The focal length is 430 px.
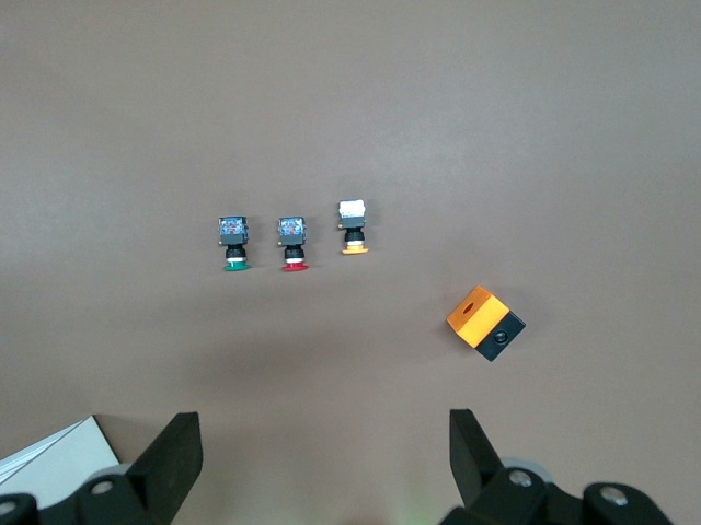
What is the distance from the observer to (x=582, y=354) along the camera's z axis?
661 millimetres

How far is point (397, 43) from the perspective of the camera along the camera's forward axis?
601 mm

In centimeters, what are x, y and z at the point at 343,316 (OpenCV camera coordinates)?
(-1.5, 8.2, 66.1)

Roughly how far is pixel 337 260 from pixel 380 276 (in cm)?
6.9

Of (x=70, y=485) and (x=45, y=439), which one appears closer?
(x=70, y=485)

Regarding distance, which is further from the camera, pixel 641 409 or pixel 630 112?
pixel 641 409

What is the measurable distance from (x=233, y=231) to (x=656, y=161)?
62.7 cm

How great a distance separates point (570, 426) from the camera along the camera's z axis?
2.227 ft

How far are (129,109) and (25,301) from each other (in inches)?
13.67

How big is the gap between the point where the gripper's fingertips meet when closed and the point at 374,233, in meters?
0.491

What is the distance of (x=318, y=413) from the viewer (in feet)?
2.247

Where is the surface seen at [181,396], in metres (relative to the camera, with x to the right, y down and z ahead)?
(-0.278, 0.215, 0.684)

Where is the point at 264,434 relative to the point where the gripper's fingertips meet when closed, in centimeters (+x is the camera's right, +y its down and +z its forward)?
(-13.4, 22.0, 52.8)

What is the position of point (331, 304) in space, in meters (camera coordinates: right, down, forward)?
(-0.033, 0.063, 0.658)

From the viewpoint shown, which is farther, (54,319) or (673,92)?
(54,319)

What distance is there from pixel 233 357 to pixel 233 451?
16.3 centimetres

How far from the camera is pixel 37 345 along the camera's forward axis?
67.6 centimetres

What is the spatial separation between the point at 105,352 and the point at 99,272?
0.427 ft

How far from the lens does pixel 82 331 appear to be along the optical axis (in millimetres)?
672

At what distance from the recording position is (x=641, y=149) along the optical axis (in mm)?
614

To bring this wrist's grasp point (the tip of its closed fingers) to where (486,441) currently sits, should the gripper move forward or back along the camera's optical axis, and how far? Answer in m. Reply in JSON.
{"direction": "back", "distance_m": 0.033}

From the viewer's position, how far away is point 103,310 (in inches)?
26.25

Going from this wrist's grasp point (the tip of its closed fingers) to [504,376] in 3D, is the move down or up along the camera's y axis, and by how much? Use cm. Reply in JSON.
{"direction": "down", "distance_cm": 11.9}

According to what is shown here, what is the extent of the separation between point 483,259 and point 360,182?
219 mm

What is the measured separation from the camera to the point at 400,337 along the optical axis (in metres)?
0.663
